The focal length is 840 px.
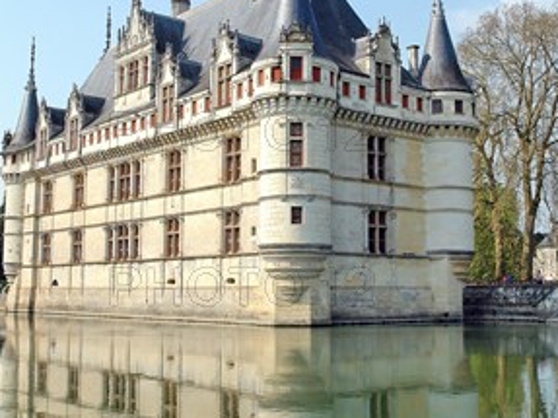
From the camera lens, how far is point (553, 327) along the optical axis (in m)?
27.8

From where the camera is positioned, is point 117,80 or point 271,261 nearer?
point 271,261

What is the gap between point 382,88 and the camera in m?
28.5

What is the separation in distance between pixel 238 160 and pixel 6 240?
18067 mm

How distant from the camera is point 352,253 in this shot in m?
27.4

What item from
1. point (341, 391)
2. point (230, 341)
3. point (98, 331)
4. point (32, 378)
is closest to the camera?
point (341, 391)

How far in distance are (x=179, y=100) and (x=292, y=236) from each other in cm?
850

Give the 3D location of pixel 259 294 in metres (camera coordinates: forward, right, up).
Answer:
(26.71, -0.61, -2.70)

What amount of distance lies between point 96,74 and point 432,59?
18.9 metres

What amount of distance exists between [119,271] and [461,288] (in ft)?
44.7

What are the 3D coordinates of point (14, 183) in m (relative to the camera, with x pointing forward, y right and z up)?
(42.07, -13.16, 1.28)

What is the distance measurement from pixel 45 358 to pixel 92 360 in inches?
49.8

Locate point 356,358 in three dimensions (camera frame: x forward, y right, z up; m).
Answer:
(16.20, 1.50, -2.87)

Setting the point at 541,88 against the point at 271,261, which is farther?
the point at 541,88

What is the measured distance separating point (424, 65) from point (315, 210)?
28.1 ft

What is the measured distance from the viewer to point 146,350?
1849 centimetres

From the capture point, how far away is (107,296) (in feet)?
113

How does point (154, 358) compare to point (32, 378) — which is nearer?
point (32, 378)

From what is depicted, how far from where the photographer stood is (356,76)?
27643mm

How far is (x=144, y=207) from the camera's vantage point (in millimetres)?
32883

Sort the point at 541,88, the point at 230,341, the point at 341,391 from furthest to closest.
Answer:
the point at 541,88 > the point at 230,341 > the point at 341,391

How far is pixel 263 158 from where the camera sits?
85.7 ft

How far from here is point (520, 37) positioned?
33168mm
